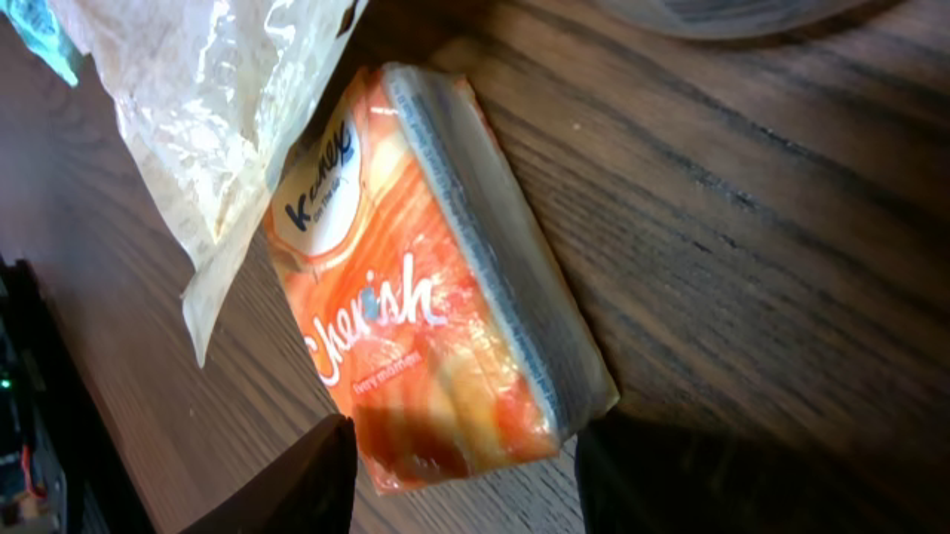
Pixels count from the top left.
[INFO] Aim at the small orange packet at pixel x=450, y=341 image vertical direction: Up
[INFO] the small orange packet at pixel x=450, y=341 sideways distance from gripper: Left by 0.3 centimetres
